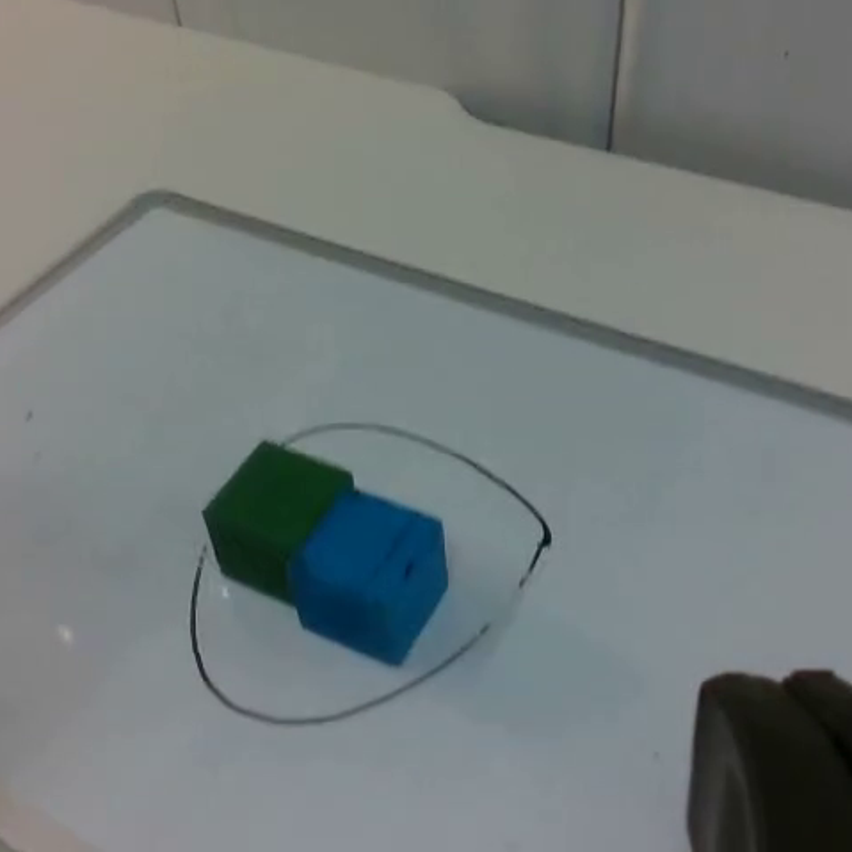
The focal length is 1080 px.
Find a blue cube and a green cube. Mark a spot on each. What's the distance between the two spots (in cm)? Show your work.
Blue cube: pixel (369, 580), depth ≈ 43.5 cm
Green cube: pixel (281, 491), depth ≈ 47.1 cm
Offset in the image plane ≈ 5.1 cm
Depth offset = 47.1 - 43.5 = 3.6 cm
Distance = √(offset in the image plane² + depth offset²) = √(5.1² + 3.6²) = 6.2 cm
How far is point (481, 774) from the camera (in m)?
0.430
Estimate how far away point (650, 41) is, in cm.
72.0
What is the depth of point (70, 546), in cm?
53.1
